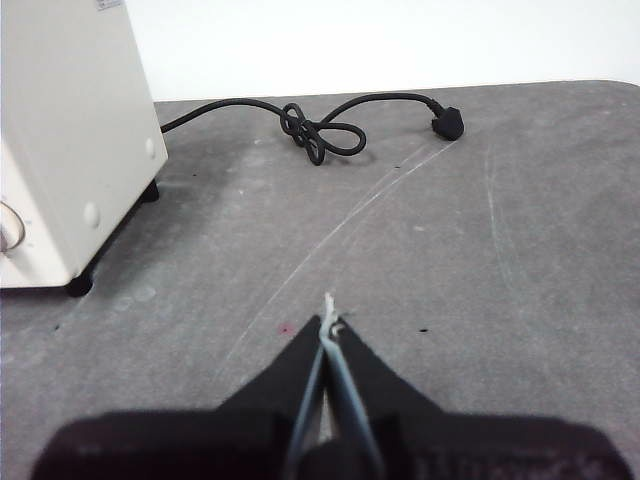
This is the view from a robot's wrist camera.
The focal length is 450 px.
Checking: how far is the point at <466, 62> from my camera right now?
70.6 cm.

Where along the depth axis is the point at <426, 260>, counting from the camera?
35.0 cm.

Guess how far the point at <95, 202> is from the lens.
32.8 cm.

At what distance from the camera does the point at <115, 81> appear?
35.8 cm.

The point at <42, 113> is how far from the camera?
27.3 cm.

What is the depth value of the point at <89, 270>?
34.9 cm.

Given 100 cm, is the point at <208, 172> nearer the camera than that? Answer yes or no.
Yes.

